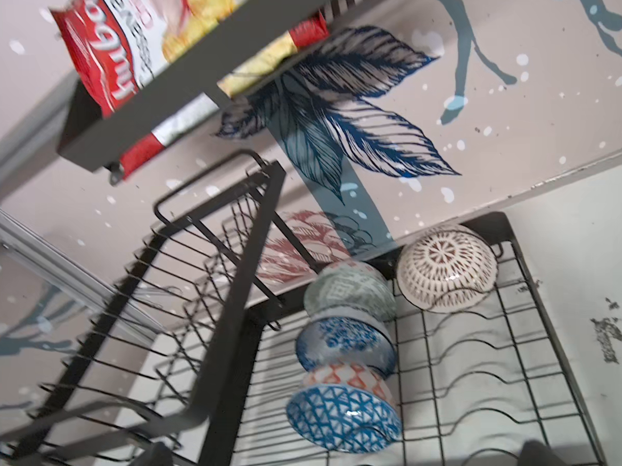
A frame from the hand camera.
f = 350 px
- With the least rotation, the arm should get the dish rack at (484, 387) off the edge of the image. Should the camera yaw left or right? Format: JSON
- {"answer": "left"}
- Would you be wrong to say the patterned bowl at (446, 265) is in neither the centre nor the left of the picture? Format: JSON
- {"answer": "no"}
